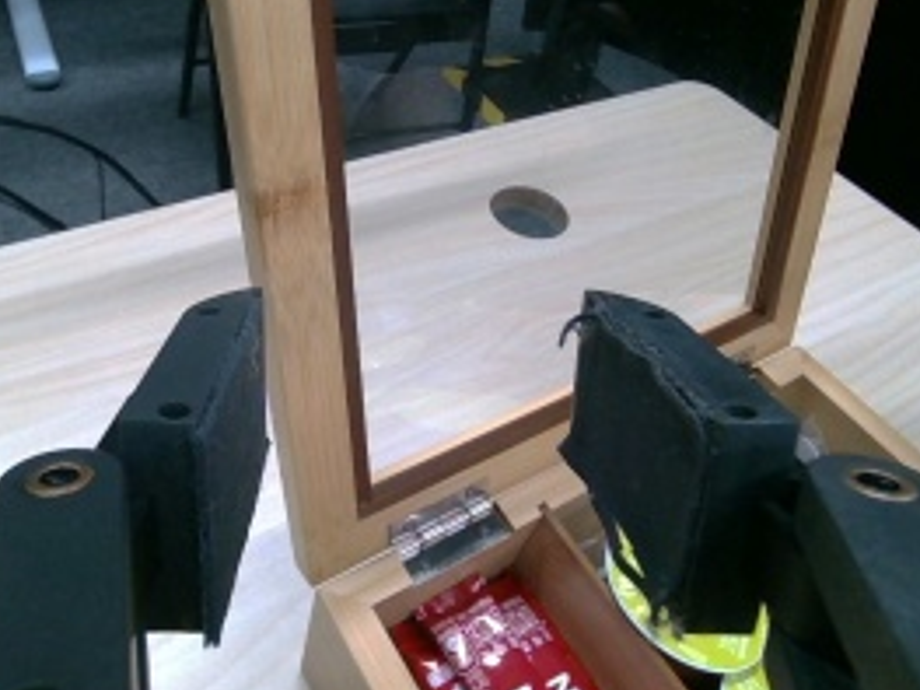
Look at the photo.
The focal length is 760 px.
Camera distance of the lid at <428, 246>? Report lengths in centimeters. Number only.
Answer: 20.9
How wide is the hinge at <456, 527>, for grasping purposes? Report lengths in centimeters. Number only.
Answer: 1.8
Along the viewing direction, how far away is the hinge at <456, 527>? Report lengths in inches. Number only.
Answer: 9.5
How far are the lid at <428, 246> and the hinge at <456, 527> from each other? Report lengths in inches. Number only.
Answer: 3.6
